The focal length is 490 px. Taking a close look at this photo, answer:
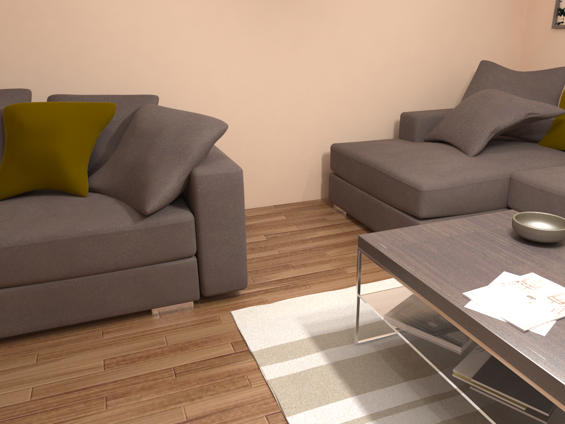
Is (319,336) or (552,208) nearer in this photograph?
(319,336)

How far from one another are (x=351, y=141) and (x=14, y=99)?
2.60 metres

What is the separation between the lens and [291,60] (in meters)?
3.87

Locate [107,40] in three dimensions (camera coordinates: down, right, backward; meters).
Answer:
(-1.18, -1.20, -3.36)

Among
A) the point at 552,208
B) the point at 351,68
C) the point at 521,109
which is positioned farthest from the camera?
the point at 351,68

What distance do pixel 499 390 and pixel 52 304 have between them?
6.42 feet

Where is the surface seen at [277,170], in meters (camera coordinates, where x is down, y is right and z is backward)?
(-0.35, -0.04, -4.13)

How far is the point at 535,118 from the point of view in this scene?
3348mm

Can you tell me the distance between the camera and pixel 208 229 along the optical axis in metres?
2.50

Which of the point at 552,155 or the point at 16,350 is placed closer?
the point at 16,350

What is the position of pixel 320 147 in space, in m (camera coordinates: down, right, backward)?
(-0.56, 0.32, -4.20)

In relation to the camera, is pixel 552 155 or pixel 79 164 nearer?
pixel 79 164

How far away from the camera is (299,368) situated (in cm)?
214

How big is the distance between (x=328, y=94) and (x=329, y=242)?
134 centimetres

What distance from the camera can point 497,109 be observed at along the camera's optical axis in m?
3.37

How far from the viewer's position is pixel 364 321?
2.48 metres

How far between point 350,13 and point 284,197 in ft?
5.22

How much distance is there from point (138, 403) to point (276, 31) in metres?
2.85

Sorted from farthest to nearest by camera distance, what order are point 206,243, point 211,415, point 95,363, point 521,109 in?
point 521,109
point 206,243
point 95,363
point 211,415

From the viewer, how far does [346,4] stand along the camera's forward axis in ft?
12.8

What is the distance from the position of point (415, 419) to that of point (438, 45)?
3438 millimetres

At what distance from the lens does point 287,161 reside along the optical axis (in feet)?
13.5

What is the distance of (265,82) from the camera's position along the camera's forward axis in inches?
152
